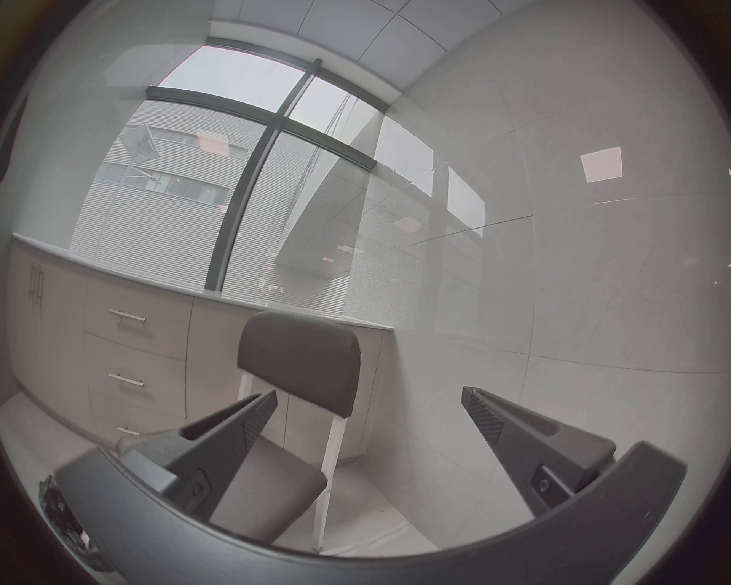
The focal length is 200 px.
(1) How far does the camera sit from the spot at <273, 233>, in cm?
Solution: ~107.8cm
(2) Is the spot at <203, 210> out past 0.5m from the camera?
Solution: yes
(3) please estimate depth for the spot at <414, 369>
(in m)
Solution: ~0.727m
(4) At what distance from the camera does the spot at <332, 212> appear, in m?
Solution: ~1.282m
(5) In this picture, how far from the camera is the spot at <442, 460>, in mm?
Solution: ~518mm
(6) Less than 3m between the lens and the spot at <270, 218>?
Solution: yes
